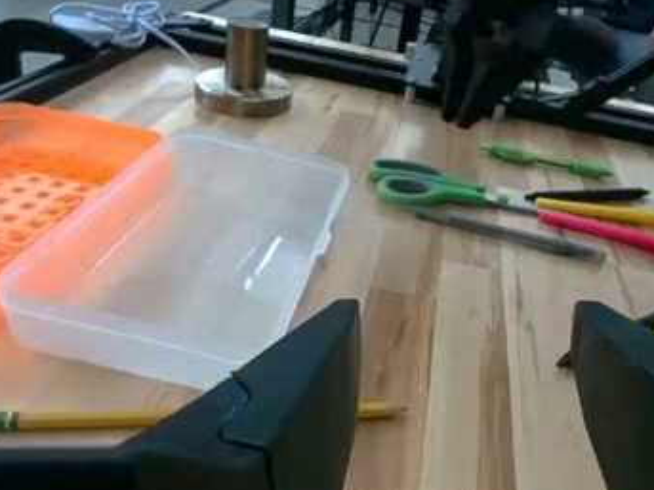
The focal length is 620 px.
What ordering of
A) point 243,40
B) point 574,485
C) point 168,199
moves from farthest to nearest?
point 243,40, point 168,199, point 574,485

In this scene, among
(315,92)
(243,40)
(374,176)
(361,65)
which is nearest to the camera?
(374,176)

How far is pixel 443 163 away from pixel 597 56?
0.675ft

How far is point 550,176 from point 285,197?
10.51 inches

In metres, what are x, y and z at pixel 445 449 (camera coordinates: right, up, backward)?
(0.056, -0.097, -0.290)

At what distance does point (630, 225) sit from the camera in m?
0.510

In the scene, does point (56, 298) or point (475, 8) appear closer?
point (56, 298)

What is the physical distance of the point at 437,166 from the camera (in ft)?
1.859

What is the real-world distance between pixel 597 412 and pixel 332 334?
0.041 meters

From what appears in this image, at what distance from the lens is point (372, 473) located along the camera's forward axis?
10.89 inches

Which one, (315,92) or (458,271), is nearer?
(458,271)

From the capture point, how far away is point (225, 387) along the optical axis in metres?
0.075

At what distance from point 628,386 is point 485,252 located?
0.375 metres

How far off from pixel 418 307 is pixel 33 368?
206 millimetres

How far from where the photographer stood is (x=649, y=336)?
0.273ft

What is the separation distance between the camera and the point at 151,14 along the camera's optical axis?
74.1cm

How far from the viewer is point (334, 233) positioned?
44.6cm

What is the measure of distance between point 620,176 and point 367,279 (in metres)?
0.348

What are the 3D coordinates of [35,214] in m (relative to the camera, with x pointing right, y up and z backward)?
(-0.180, 0.020, -0.416)

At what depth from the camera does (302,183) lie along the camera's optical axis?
0.491 m

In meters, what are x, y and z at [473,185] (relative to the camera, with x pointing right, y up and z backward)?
(0.126, 0.051, -0.517)

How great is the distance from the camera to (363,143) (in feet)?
1.939

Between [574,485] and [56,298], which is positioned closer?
[574,485]
